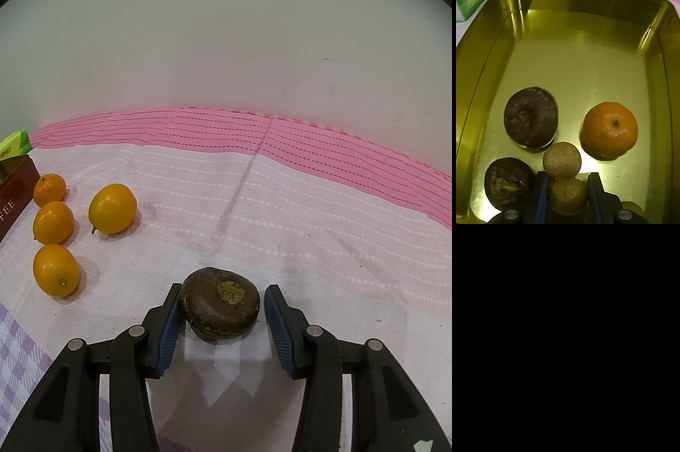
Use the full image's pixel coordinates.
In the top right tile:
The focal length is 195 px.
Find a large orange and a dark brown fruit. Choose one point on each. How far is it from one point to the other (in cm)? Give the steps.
Large orange: pixel (609, 129), depth ≈ 11.9 cm
Dark brown fruit: pixel (530, 117), depth ≈ 12.1 cm
Difference across the image ≈ 5.0 cm
Depth difference = 12.1 - 11.9 = 0.2 cm
Total distance = √(difference across the image² + depth difference²) = √(5.0² + 0.2²) = 5.0 cm
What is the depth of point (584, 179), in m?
0.14
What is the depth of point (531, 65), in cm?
16.5
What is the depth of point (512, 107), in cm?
12.5
